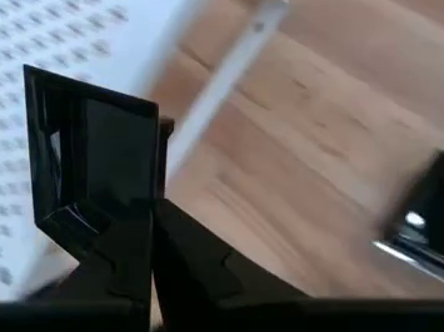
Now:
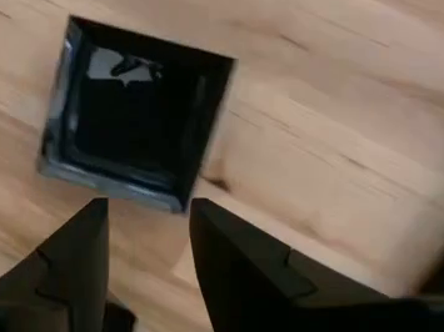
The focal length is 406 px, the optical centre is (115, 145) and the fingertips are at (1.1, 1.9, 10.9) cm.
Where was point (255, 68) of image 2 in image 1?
out of view
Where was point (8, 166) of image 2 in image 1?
[337, 230]
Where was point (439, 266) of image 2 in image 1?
out of view
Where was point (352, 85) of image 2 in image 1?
out of view
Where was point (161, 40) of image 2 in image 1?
out of view
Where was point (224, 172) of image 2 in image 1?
out of view
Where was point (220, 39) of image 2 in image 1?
out of view
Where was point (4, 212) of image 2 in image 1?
[321, 259]
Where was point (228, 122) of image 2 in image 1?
out of view
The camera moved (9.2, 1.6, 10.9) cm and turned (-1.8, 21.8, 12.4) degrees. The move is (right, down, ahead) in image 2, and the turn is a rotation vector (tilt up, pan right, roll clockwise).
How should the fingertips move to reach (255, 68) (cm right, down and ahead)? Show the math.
Same point in image 1: out of view, so can't triangulate
Depth ≈ 15.5 cm
Right of the camera = (x - centre x) * depth / focal length = (255 - 115) * 15.5 / 406 = 5.3 cm
Down from the camera = (y - centre y) * depth / focal length = (68 - 145) * 15.5 / 406 = -2.9 cm
From the fingertips = (right, down, depth) - fingertips = (5.3, -2.9, 15.5) - (1.1, 1.9, 10.9) = (4.2, -4.8, 4.6) cm
If I closed now, would that point be between the fingertips? no
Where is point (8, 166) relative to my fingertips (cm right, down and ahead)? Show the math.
Same point in image 1: (337, 230)
Lens distortion: small
Corrected for the turn = (337, 230) rotated by (1.8, -21.8, -12.4) degrees = (174, 179)
Shift in x = 174 - 8 = 166 px
Pixels from centre = 174 - 115 = 59 px
Depth = (focal length * move right - pixels from centre * move ahead) / shift = (406 * 9.2 - 59 * 10.9) / 166 = (3735.2 - 643.1) / 166 = 3092.1 / 166 = 18.6 cm
Right of the camera = (x - centre x) * depth / focal length = (8 - 115) * 18.6 / 406 = -4.9 cm
Down from the camera = (y - centre y) * depth / focal length = (166 - 145) * 18.6 / 406 = 1.0 cm
From the fingertips = (right, down, depth) - fingertips = (-4.9, 1.0, 18.6) - (1.1, 1.9, 10.9) = (-6.0, -0.9, 7.7) cm
If I closed now, would that point be between the fingertips? no
